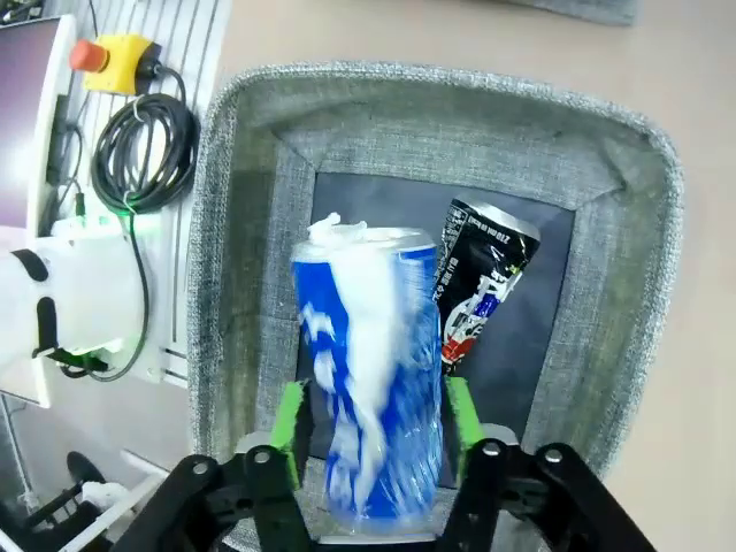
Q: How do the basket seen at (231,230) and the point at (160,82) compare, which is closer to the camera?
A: The basket seen at (231,230) is closer to the camera.
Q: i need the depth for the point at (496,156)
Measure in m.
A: 0.219 m or so.
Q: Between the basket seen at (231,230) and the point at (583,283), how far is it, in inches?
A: Close to 8.0 in.
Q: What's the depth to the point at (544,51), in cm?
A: 21.2 cm.
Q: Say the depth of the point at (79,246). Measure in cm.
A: 37.1 cm from the camera.
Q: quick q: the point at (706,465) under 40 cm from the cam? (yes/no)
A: yes
